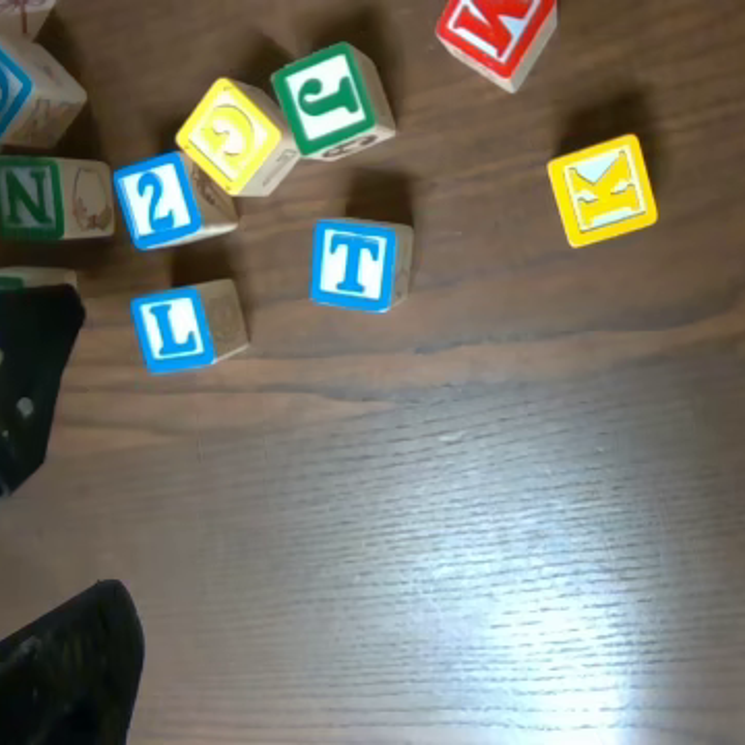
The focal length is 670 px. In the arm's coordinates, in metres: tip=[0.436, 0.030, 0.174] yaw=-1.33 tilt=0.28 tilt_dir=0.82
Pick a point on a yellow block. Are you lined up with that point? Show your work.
Yellow block: pixel (228, 137)
Where the gripper would land: (527, 367)
Offset right in the image ~ -0.106 m
Offset up in the image ~ 0.087 m
Image right, in the arm's axes = (cos(yaw), sin(yaw)) = (cos(-1.33), sin(-1.33)) = (0.238, -0.971)
Image up, in the arm's axes = (-sin(yaw), cos(yaw)) = (0.971, 0.238)
Move = offset right * image right + offset up * image up = -0.106 * (0.238, -0.971) + 0.087 * (0.971, 0.238) = (0.059, 0.124) m
Target = tip + move = (0.436, 0.030) + (0.059, 0.124) = (0.495, 0.154) m
Distance to move = sqrt(0.059**2 + 0.124**2) = 0.137 m
Lined up (within 0.02 m)? 0.137 >= 0.02, so no
